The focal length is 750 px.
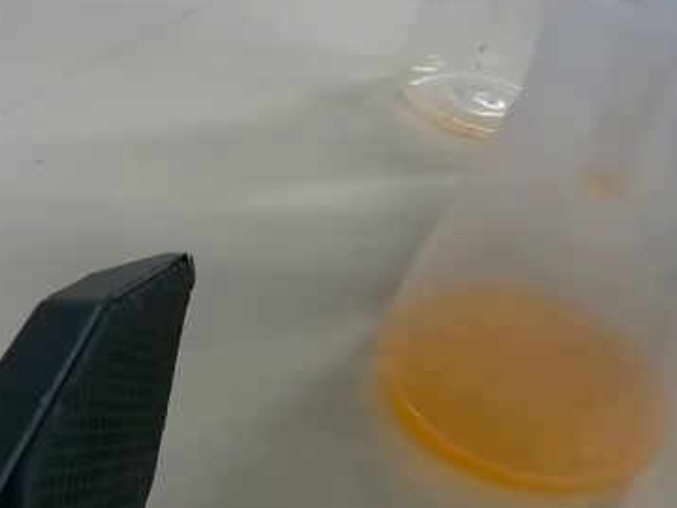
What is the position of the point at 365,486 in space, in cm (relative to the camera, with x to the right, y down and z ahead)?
(0.7, 6.0, 19.2)

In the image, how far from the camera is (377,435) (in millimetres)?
204

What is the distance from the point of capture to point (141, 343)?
0.273 ft

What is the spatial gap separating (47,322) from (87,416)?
11mm

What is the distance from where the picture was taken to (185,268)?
0.102m

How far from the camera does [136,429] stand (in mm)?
81

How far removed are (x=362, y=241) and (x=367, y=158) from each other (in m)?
0.071

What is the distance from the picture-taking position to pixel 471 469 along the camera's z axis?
0.650 ft

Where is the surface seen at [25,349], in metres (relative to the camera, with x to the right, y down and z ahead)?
(-0.029, 0.009, 0.070)

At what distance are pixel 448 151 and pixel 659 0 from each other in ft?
0.739

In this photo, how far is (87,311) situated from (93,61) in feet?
1.133

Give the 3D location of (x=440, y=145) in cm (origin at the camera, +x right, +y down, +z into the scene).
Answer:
(5.1, -5.3, 36.2)

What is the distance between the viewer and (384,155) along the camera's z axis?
346 mm

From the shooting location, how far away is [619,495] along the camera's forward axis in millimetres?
198

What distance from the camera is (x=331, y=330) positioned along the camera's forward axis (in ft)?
0.772

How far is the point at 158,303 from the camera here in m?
0.090
